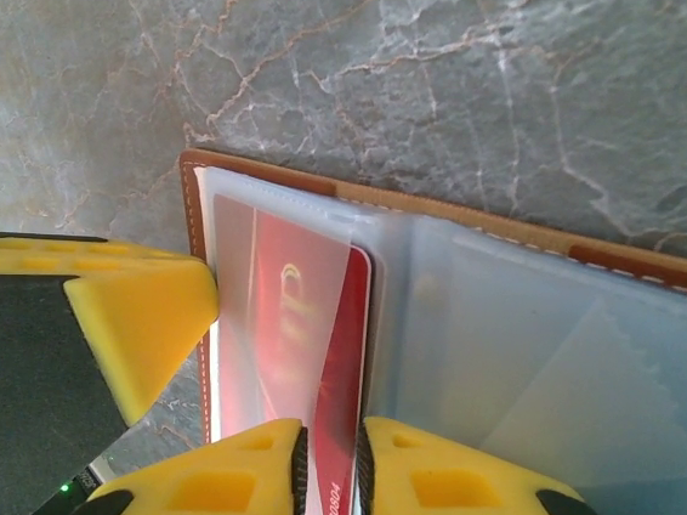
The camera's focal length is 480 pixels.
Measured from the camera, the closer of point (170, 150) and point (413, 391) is point (413, 391).
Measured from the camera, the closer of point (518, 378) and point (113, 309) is point (518, 378).
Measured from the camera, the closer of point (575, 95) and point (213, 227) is point (575, 95).
